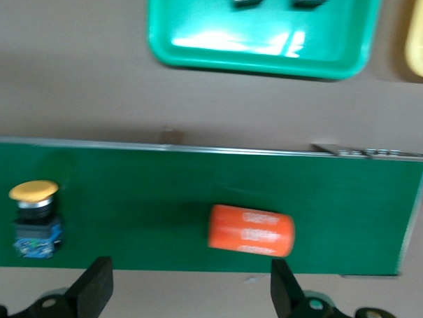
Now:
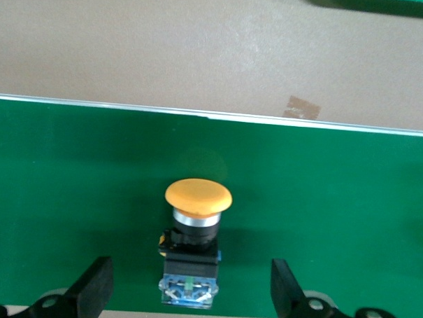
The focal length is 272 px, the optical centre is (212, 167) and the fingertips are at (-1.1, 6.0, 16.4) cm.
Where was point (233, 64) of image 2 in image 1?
[113, 103]
